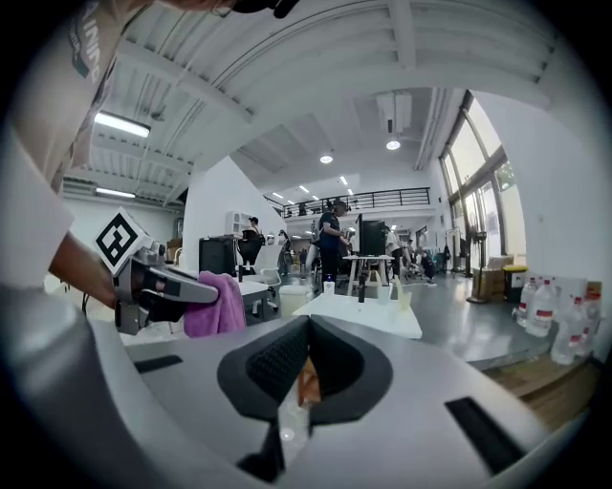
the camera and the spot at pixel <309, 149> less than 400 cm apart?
no
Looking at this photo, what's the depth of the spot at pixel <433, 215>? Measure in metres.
4.84 m
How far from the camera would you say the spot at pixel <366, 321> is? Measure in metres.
0.62 m
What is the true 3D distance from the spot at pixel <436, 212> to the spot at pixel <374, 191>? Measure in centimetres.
286 cm
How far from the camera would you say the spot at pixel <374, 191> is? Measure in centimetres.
621 cm
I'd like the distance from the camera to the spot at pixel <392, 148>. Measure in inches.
179 in
